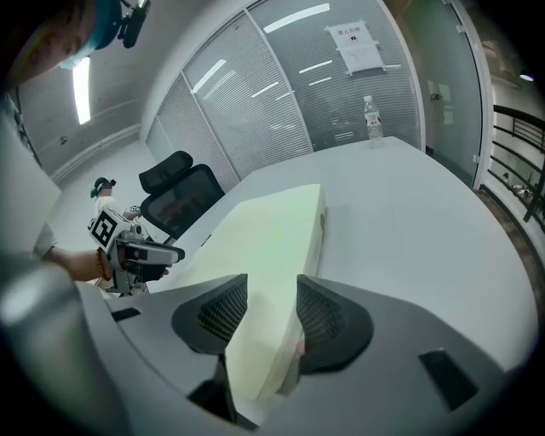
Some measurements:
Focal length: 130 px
How far away from the viewer does the point at (x=249, y=175) sit in millimeters?
931 millimetres
Find the distance between the point at (x=346, y=249) and the camera. Give it in millimeters.
188 millimetres
Give me the depth of the point at (x=247, y=134). Give it in millimeters.
1265 millimetres
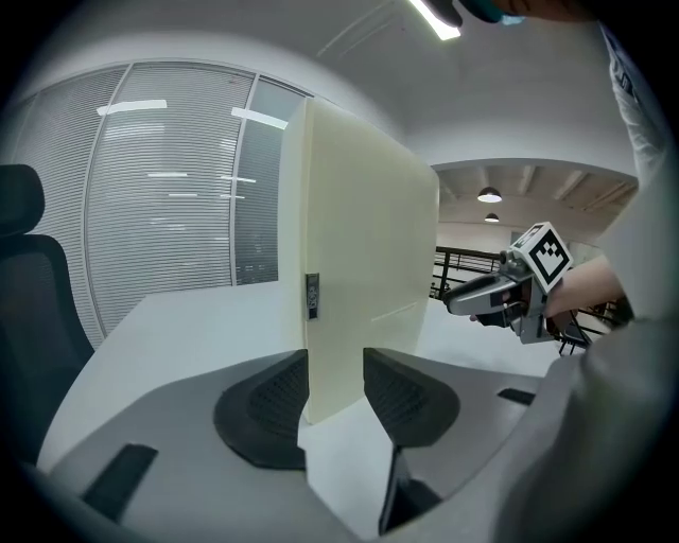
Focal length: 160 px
How far away from the viewer does the point at (x=344, y=303) sit in millimeters?
139 millimetres
Find the distance between the point at (x=240, y=220) and the camera. Give it in millimeters.
948 millimetres
Give me the depth of the point at (x=240, y=228). Give it in millimeters.
958 millimetres
